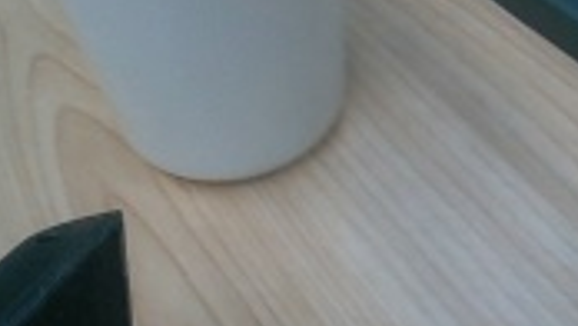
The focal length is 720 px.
Operator: Check: the spot at (274, 154) nearer than 8 cm to camera? (yes/no)
Robot: No.
Operator: Check: the spot at (347, 234) nearer than 40 cm to camera? (yes/no)
Robot: Yes.
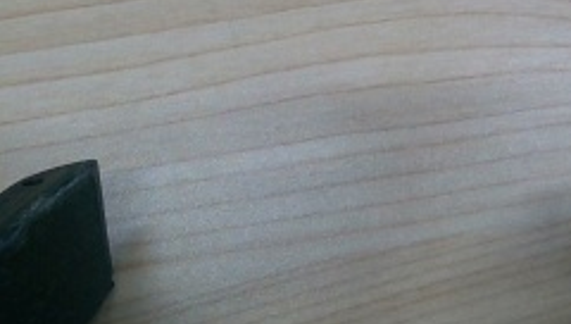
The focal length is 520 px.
Operator: Check: the spot at (272, 179) nearer than 8 cm to camera? (yes/no)
Robot: No.
Operator: Check: the spot at (51, 315) nearer than 10 cm to camera? (yes/no)
Robot: Yes.
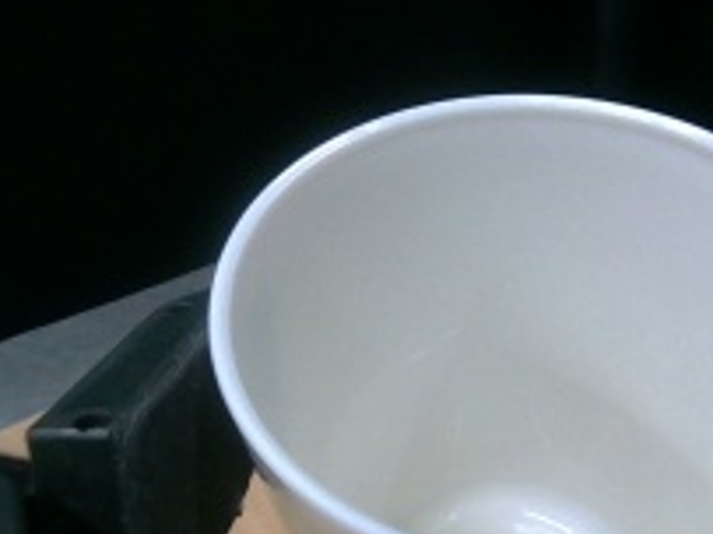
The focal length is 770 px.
Operator: Check: the spot at (549, 402) nearer than 21 cm to camera? (yes/no)
Robot: Yes.
Operator: Check: the spot at (623, 240) nearer than 5 cm to camera? (yes/no)
Robot: No.
